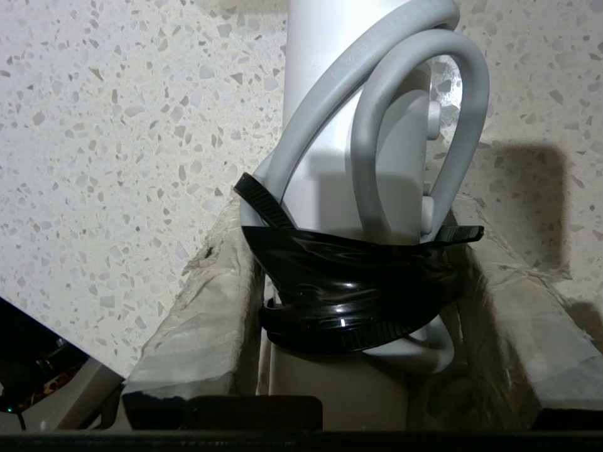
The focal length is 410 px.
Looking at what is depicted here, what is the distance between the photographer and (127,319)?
0.152 metres

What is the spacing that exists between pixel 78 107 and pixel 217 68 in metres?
0.054

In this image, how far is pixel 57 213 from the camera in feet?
0.502

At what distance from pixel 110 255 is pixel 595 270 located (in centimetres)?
16.3

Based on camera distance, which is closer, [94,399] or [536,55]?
[536,55]

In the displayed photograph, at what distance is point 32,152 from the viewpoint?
0.153 m

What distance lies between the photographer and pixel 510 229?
12.1 centimetres

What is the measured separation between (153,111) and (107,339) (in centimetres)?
8.6

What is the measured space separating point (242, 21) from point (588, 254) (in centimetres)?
13.3

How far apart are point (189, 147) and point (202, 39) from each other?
0.118ft

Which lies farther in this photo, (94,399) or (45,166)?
(94,399)

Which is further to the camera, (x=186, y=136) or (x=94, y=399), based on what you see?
(x=94, y=399)

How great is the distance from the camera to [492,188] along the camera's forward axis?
122mm

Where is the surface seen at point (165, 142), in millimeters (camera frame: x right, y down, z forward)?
(-47, -29, 142)

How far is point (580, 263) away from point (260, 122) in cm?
11.1

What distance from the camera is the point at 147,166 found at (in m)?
0.144

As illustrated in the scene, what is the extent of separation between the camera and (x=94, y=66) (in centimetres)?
14.5

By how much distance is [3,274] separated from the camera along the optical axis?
0.160m

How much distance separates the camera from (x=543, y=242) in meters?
0.120

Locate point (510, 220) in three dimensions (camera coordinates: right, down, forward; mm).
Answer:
(65, -2, 121)

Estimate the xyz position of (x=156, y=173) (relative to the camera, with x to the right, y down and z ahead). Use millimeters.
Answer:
(-51, -18, 144)
